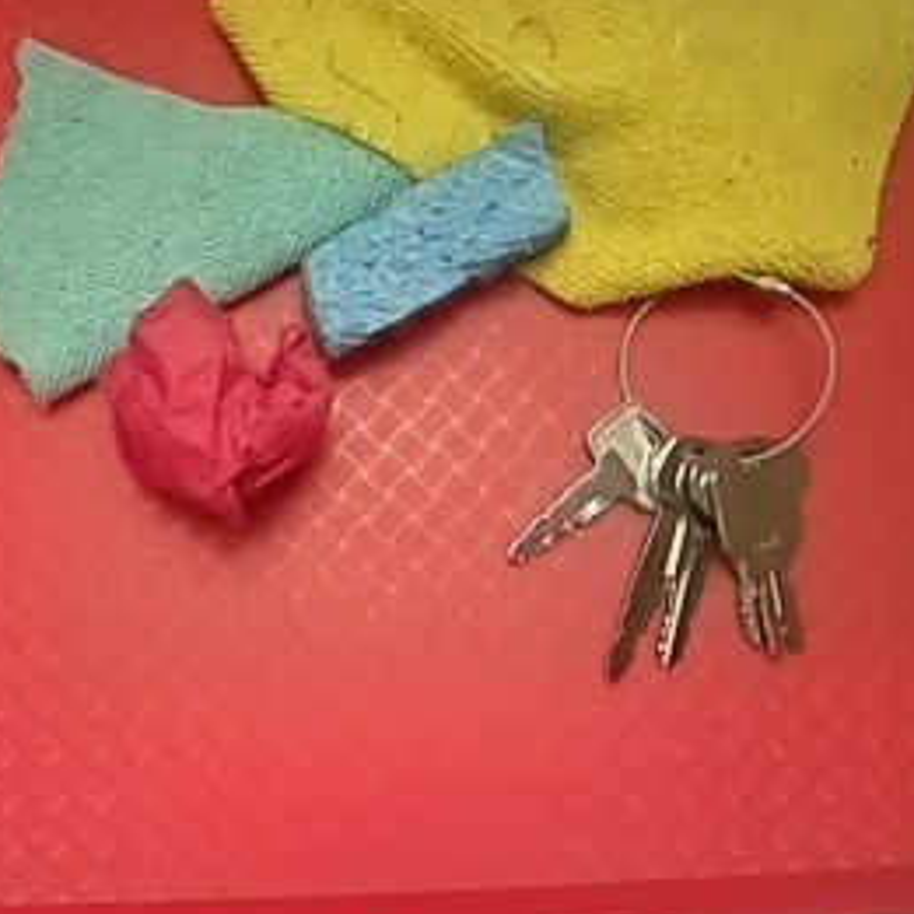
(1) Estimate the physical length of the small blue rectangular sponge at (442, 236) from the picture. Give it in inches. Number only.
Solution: 2.6
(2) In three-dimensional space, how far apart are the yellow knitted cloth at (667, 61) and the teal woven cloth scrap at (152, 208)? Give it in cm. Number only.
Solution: 12.8
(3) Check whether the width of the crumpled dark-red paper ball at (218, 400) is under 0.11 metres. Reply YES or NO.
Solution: YES
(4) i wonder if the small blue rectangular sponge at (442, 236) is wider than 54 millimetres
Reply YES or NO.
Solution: NO
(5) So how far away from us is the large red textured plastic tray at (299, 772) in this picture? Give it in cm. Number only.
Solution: 27.8
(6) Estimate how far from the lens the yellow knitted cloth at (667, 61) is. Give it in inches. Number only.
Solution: 10.4
